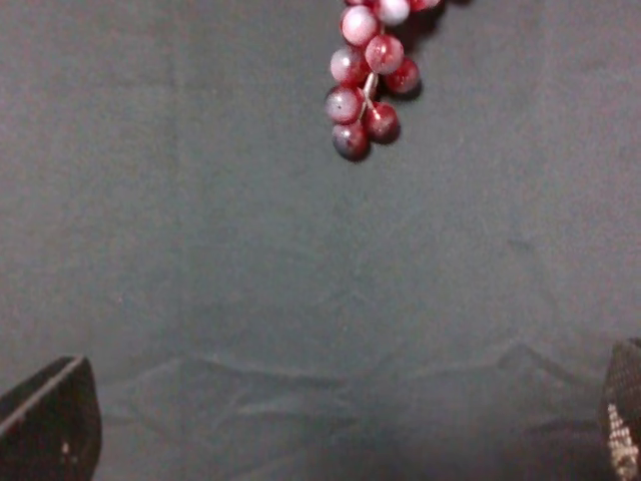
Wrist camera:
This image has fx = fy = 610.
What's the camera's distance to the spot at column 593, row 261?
Looks like 0.345 metres.

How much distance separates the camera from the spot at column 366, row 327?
Its depth is about 0.330 metres.

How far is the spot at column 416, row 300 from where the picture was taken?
Estimated at 0.334 metres.

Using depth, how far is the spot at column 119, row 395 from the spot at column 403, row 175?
It comes to 0.190 metres.

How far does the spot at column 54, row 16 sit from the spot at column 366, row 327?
The distance is about 0.234 metres.

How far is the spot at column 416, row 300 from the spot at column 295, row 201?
Close to 0.085 metres.

